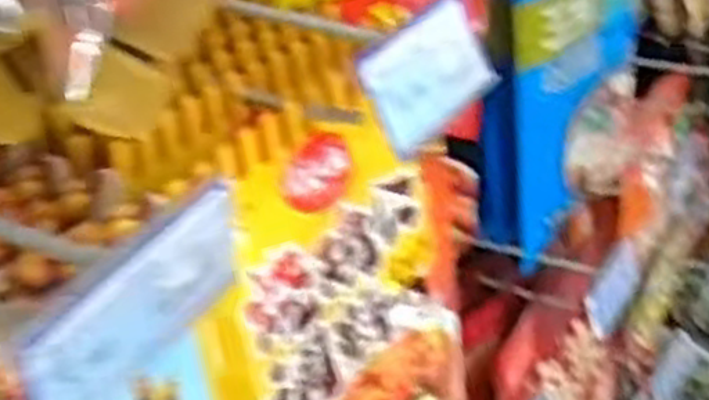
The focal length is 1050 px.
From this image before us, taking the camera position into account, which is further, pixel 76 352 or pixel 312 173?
pixel 312 173

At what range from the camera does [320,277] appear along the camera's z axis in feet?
1.544

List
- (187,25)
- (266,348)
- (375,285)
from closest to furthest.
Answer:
1. (187,25)
2. (266,348)
3. (375,285)

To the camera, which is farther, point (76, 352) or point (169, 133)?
point (169, 133)

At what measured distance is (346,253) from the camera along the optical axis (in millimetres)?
480

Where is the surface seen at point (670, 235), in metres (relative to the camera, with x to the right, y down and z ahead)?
(0.376, 0.043, 1.232)

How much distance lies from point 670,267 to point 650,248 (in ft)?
0.297

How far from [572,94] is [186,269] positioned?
47.9 centimetres

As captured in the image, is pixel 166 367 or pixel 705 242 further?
pixel 705 242

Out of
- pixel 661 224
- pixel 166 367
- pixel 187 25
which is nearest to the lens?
pixel 187 25

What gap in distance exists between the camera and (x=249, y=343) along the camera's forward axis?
443mm

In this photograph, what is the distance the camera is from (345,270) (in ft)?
1.578

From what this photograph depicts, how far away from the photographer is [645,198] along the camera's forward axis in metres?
1.157

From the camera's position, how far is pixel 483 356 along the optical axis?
0.867m

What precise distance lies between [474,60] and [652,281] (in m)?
0.893

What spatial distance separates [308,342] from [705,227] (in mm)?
1591

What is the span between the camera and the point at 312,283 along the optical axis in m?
0.467

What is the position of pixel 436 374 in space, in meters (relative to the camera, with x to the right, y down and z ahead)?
(0.044, 0.093, 0.560)

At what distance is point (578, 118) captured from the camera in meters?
0.749

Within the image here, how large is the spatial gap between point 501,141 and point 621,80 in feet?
0.506

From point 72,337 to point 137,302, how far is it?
0.024m

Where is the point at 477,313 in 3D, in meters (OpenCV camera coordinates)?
(0.106, 0.098, 0.906)

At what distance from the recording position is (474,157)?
2.442 ft
